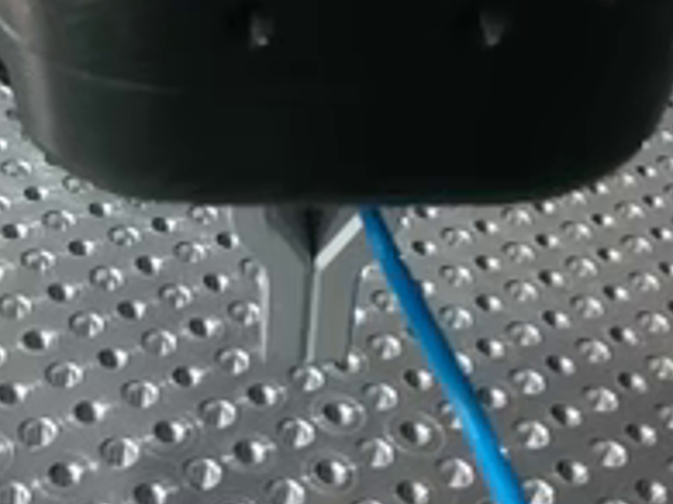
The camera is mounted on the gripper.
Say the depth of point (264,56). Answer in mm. 81 mm
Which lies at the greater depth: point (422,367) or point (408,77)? point (422,367)
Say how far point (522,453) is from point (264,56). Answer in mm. 213 mm
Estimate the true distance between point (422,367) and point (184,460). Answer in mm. 78 mm
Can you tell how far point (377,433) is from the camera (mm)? 270 mm
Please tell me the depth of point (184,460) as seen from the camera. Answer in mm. 247 mm
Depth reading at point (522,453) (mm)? 276 mm
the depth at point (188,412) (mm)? 260 mm
